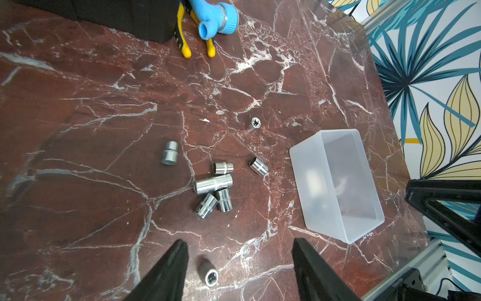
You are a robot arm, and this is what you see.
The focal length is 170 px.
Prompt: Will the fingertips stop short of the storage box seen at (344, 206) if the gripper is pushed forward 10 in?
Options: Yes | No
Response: No

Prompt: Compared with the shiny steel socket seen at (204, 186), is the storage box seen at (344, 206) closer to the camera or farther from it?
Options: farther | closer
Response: farther

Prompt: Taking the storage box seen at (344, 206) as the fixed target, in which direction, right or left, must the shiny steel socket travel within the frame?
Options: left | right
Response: right

